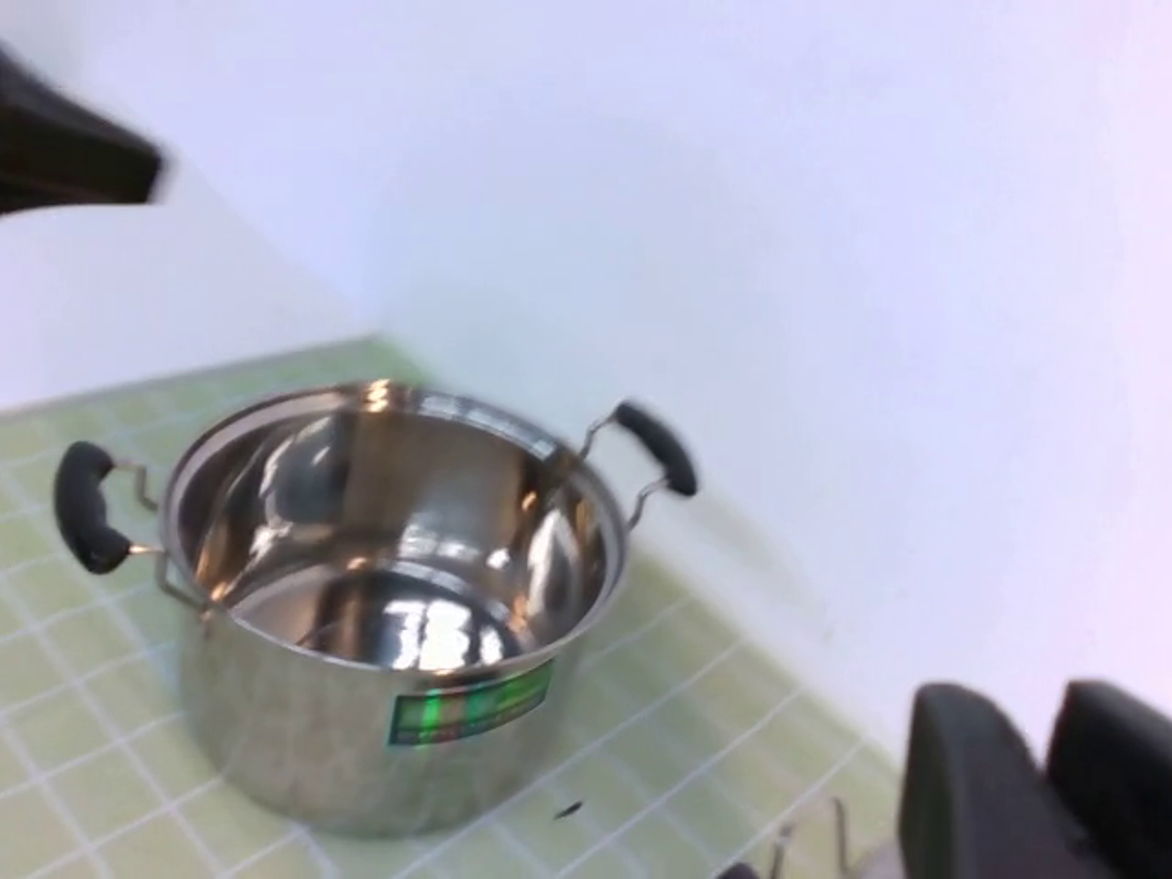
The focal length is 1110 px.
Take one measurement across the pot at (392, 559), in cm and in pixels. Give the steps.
True span ≈ 24.0 cm
Opposite edges: (350, 386), (451, 825)
Span in the image = √((451 − 350)² + (825 − 386)²) = 450 px
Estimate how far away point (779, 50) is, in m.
0.578
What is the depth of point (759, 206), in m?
0.615
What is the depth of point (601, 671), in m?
0.680
